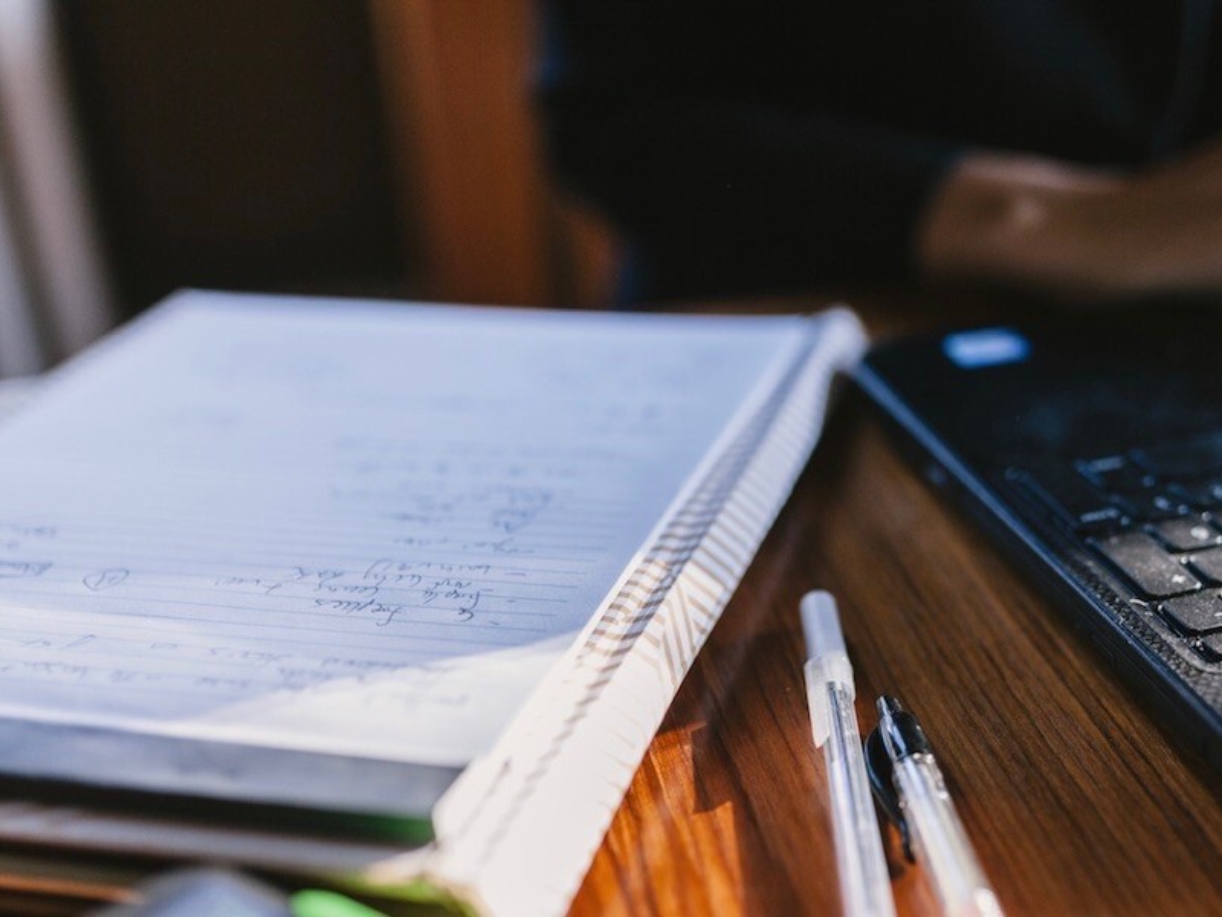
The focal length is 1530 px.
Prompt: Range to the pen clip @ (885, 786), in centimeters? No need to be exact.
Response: 29 cm.

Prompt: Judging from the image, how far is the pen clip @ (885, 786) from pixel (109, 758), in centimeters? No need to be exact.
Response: 14 cm.

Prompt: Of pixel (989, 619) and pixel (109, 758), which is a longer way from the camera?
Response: Pixel (989, 619).

